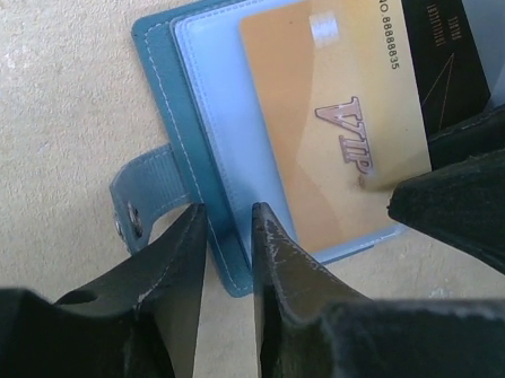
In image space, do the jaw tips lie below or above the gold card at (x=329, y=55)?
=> below
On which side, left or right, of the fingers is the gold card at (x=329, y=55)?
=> right
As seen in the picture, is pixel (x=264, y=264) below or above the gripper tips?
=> below
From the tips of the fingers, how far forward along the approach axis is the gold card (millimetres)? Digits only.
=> 37
